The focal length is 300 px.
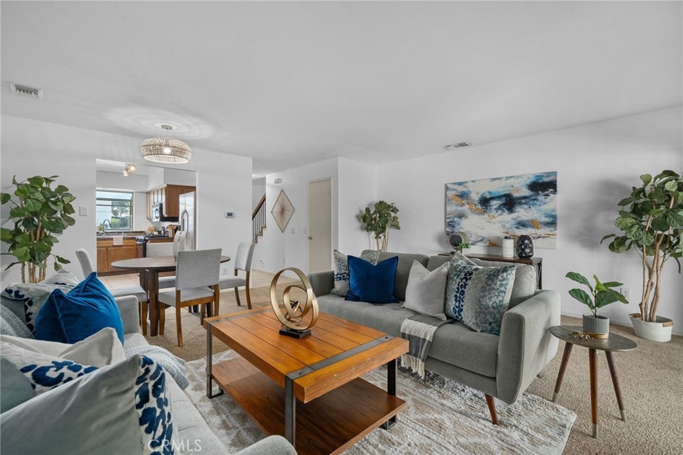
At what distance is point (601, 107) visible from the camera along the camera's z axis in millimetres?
3146

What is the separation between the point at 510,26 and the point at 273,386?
2704 mm

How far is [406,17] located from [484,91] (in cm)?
135

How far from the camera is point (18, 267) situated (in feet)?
11.3

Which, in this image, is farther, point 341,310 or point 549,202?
point 549,202

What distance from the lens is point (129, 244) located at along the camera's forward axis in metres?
6.83

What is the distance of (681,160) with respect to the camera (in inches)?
123

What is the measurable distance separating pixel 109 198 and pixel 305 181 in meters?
5.90

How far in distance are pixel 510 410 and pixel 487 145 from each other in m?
3.80

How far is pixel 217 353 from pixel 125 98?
2.60m

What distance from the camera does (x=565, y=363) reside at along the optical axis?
1819mm

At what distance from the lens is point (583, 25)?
6.21 ft

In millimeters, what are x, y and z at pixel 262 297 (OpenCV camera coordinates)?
(-1248, 1101, 4668)

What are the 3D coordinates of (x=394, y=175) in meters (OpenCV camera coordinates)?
(1.04, -1.02, 5.81)

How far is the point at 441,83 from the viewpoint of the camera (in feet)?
8.59

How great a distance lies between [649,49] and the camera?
2.15 m

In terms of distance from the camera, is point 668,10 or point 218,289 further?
point 218,289

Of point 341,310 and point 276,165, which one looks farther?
point 276,165

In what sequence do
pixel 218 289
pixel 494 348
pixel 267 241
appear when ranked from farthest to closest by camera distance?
pixel 267 241
pixel 218 289
pixel 494 348

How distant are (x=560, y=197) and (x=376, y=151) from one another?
269 centimetres

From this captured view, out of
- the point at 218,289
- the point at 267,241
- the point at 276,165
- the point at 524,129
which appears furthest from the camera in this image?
the point at 267,241

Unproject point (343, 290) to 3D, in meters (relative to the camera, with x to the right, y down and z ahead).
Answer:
(0.02, 0.61, 2.85)

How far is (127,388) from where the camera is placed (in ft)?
1.55
